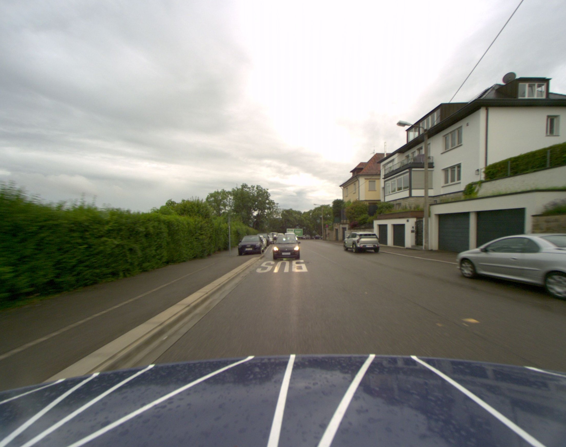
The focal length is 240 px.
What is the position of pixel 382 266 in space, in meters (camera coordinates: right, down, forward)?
(4.88, 2.09, 11.18)

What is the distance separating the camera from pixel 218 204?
66098 millimetres

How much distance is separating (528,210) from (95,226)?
51.0 ft

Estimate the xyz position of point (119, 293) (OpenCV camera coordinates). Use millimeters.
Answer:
(-4462, 1931, 6574)

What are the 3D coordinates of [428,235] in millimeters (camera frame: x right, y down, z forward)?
(9728, 847, 15188)

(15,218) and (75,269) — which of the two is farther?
(75,269)

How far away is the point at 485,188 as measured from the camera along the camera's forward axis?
47.3 feet

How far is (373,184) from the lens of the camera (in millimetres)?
43329

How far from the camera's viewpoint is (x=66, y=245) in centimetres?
603

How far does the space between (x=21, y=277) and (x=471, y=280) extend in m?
11.2

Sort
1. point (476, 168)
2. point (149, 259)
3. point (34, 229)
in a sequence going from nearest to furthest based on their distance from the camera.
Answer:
point (34, 229) < point (149, 259) < point (476, 168)

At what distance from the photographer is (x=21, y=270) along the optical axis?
16.7 feet

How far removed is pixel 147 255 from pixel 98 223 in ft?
9.12

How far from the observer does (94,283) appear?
7.02 metres

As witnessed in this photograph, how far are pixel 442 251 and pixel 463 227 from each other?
2.40m

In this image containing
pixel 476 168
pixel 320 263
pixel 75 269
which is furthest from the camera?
pixel 476 168

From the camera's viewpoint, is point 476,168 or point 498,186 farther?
point 476,168

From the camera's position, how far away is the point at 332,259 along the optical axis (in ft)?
47.0

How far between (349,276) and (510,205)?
8.19 metres

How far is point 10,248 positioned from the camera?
4811 millimetres

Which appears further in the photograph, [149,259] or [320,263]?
[320,263]

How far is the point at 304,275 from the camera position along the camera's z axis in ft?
30.7

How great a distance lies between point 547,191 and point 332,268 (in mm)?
11178
